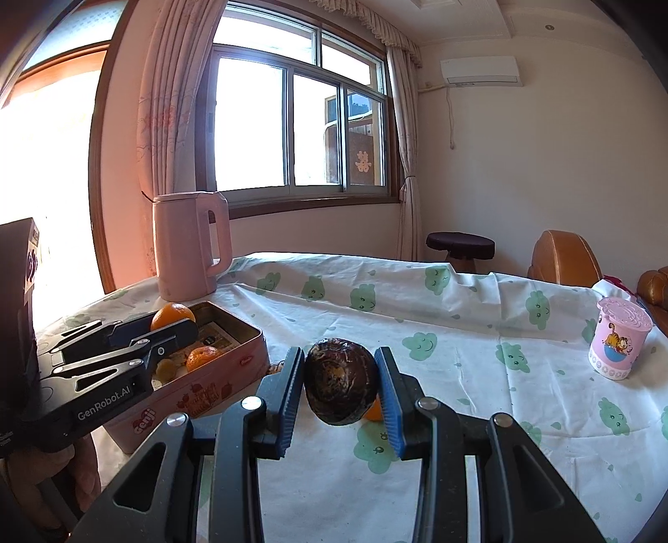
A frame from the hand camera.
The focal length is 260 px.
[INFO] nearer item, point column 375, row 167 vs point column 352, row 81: point column 352, row 81
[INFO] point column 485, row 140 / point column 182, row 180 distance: 2.4 m
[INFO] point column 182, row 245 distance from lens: 0.4 m
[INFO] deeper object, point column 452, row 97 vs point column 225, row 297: point column 452, row 97
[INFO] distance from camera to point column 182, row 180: 0.9 m
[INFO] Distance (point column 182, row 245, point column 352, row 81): 2.0 m
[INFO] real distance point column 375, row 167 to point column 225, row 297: 2.0 m
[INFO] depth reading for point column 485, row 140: 1.8 m
